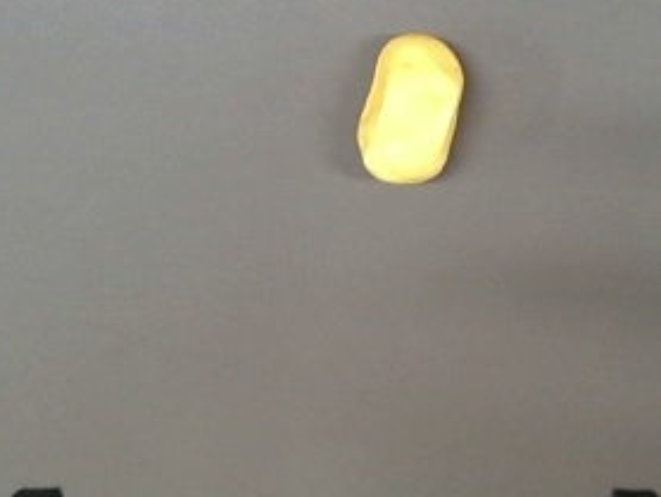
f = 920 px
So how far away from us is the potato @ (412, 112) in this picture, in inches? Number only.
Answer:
22.0
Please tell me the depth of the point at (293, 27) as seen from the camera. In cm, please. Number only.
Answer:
59.6
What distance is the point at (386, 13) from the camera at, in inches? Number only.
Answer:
23.0
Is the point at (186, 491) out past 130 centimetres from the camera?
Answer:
no
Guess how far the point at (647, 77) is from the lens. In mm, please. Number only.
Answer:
573
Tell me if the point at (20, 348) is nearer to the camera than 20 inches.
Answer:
no
